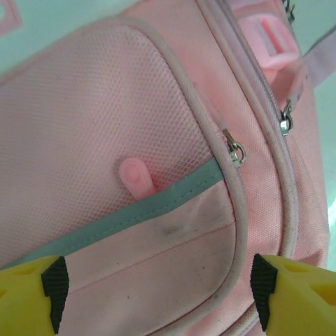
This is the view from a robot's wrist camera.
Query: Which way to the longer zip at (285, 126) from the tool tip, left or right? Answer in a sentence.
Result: For the longer zip at (285, 126), it's right.
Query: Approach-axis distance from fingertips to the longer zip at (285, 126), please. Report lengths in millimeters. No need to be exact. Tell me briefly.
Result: Around 60 mm forward.
